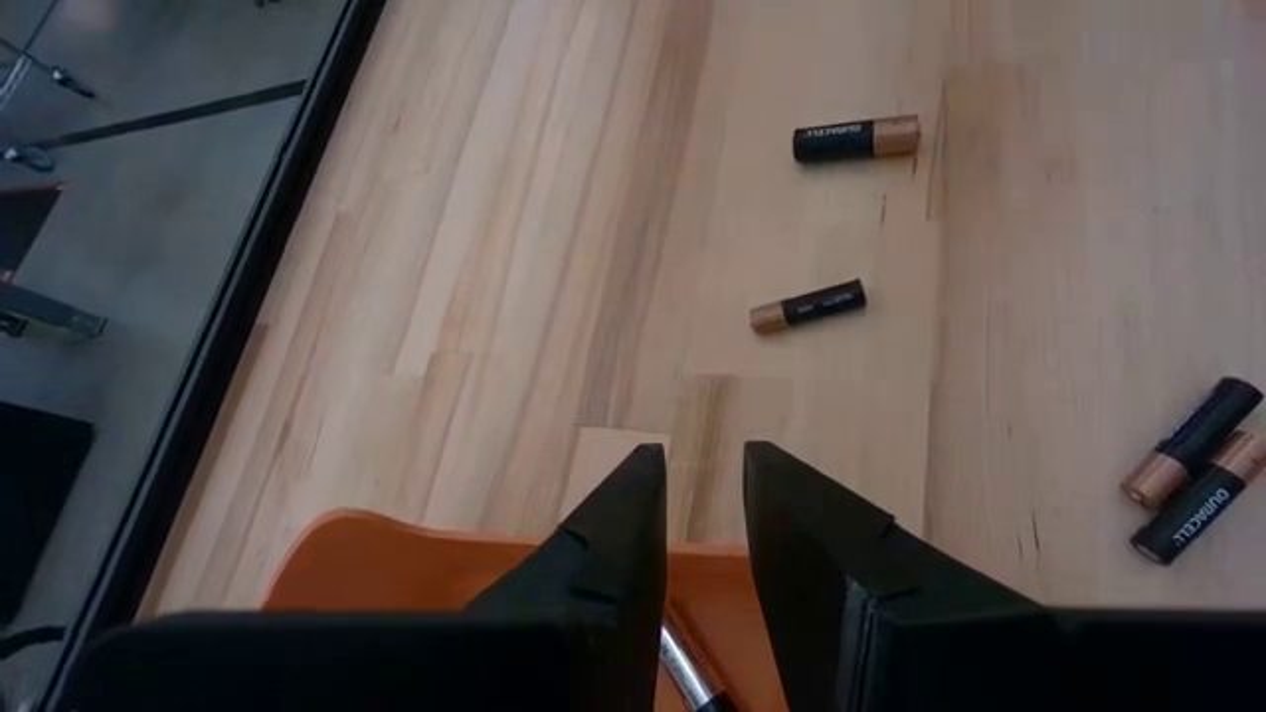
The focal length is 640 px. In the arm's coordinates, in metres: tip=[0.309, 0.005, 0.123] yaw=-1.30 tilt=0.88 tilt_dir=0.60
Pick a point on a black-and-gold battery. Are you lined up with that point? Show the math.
Black-and-gold battery: at (1197, 505)
Going straight down, the gripper lands at: (807, 578)
Gap right in the picture ≈ 0.108 m
Gap up in the picture ≈ 0.011 m
Picture right, in the arm's axes = (cos(yaw), sin(yaw)) = (cos(-1.30), sin(-1.30)) = (0.267, -0.964)
Picture up, in the arm's axes = (-sin(yaw), cos(yaw)) = (0.964, 0.267)
Move = gap right × picture right + gap up × picture up = 0.108 × (0.267, -0.964) + 0.011 × (0.964, 0.267) = (0.039, -0.101) m
Goal = tip + move = (0.309, 0.005) + (0.039, -0.101) = (0.348, -0.096) m
Distance to move = √(0.039² + (-0.101)²) = 0.108 m
Lined up (within 0.02 m)? 0.108 ≥ 0.02, so no
